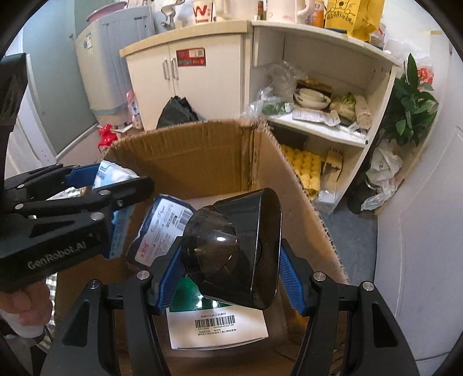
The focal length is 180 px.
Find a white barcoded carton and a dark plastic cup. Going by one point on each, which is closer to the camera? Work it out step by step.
White barcoded carton: at (217, 327), depth ≈ 12.7 cm
Dark plastic cup: at (240, 249), depth ≈ 9.1 cm
Depths: 9.1 < 12.7
Answer: dark plastic cup
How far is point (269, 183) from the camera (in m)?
0.227
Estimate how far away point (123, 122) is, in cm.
94.1
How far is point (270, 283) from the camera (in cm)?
9.2
